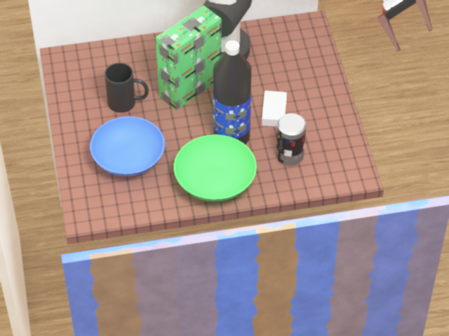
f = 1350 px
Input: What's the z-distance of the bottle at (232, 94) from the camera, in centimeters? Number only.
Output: 306
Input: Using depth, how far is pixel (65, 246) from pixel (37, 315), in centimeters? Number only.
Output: 25
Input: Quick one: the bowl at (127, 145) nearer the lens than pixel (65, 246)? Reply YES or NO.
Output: YES.
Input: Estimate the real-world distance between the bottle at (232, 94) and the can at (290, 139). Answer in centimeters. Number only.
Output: 17
